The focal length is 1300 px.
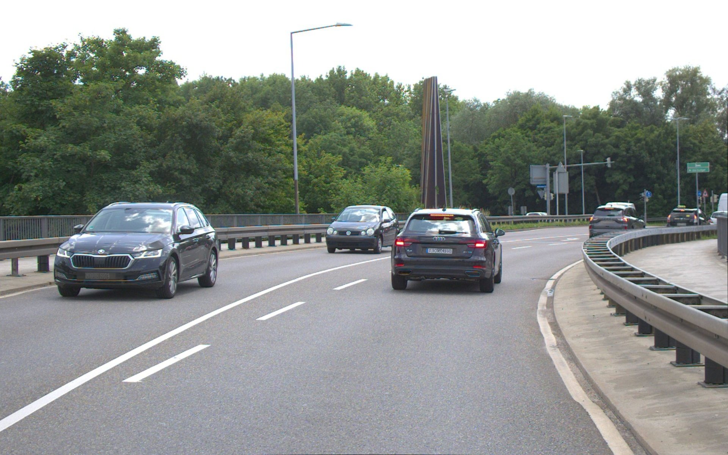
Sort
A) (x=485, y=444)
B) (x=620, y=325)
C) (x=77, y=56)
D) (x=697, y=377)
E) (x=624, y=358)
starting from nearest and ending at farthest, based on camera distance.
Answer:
(x=485, y=444) < (x=697, y=377) < (x=624, y=358) < (x=620, y=325) < (x=77, y=56)

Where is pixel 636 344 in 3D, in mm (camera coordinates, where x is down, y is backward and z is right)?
(1248, -13435, 2841)

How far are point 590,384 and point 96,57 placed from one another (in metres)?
48.5

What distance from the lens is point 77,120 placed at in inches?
2014

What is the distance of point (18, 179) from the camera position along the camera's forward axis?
5707 centimetres

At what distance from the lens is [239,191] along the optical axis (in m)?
52.3

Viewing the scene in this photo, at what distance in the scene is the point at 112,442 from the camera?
827cm

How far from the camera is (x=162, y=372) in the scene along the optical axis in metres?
11.6

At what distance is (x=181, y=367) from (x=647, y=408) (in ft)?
14.8

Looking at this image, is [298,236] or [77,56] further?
[77,56]

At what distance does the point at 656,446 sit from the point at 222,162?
4741 centimetres

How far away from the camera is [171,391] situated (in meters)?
10.4

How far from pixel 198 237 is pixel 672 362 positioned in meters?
11.2

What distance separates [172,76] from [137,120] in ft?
23.6

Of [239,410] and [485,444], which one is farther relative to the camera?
[239,410]

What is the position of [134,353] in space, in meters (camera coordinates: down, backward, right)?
(1.30, -12.98, -2.27)

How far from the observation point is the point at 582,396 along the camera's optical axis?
10649 mm

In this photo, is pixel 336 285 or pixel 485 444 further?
pixel 336 285

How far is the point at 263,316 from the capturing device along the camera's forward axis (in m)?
17.2

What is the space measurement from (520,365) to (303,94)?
41303mm

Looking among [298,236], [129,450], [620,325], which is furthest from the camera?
[298,236]

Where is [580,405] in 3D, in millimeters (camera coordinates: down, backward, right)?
(1419, -10182, 1714)

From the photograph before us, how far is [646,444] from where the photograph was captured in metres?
8.31
